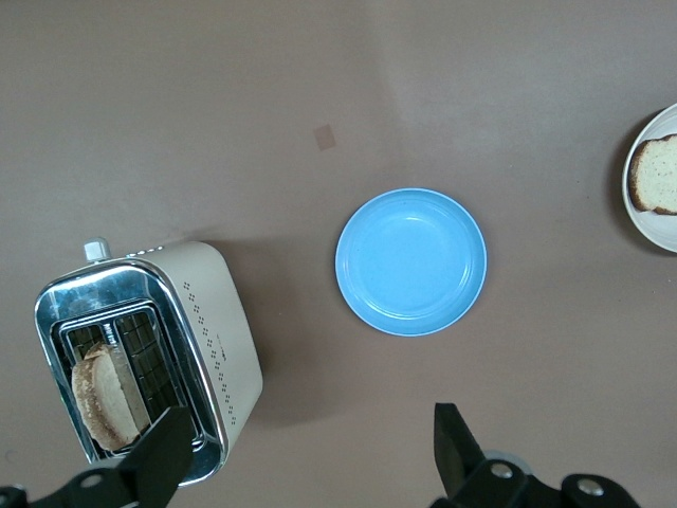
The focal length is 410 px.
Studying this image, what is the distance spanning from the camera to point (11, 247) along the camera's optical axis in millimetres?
589

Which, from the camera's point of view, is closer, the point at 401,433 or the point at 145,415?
the point at 145,415

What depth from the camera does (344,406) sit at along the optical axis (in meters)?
0.60

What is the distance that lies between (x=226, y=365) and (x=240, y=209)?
0.705 feet

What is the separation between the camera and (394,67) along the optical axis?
0.53 metres

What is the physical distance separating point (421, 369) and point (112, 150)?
0.53 m

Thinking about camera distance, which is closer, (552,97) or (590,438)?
(552,97)

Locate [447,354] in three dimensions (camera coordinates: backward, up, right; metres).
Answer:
(-0.584, -0.136, 0.151)

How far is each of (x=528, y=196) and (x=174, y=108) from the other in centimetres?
49.2

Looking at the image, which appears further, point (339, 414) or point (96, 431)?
point (339, 414)

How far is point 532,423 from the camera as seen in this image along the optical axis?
59.4cm

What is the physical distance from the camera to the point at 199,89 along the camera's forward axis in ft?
1.79

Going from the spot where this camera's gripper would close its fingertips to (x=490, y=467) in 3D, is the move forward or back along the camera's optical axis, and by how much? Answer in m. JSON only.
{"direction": "back", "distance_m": 0.058}

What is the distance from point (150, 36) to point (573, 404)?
0.78m

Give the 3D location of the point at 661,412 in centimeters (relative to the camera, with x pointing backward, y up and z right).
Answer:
(-58.3, -22.0, 45.8)

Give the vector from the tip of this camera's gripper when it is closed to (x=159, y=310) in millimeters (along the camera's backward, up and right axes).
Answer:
(-237, 11, -169)

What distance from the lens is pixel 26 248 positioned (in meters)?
0.59

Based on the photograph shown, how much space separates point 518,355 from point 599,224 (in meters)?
0.21

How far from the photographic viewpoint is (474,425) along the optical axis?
599mm

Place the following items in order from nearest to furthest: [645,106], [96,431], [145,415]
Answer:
[96,431] < [145,415] < [645,106]

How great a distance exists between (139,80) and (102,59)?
0.185ft

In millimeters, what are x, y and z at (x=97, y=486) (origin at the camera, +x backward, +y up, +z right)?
(-101, -56, -60)

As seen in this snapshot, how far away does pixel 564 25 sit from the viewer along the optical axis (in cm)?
51.6

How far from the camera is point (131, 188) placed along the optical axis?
569 millimetres

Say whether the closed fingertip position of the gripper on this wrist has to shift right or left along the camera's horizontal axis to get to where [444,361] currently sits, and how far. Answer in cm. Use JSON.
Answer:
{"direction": "right", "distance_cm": 15.8}

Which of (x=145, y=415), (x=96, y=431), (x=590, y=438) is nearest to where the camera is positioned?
(x=96, y=431)

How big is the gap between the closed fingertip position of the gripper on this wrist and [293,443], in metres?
0.51
